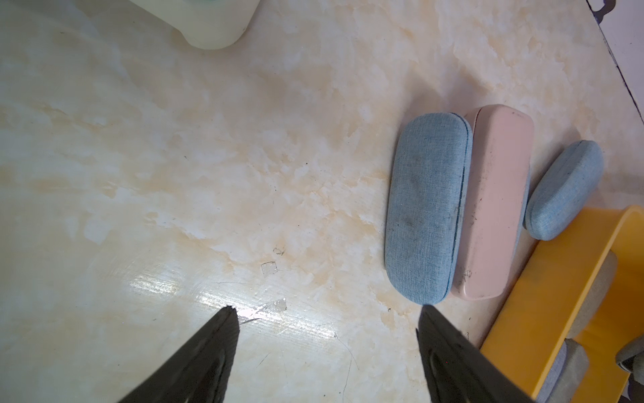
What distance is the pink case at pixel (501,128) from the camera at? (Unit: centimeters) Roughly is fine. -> around 18 cm
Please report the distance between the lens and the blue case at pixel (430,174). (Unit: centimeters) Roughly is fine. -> around 18 cm
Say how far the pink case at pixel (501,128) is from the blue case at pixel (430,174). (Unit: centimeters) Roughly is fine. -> around 7 cm
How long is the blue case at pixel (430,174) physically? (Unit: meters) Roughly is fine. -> around 0.15 m
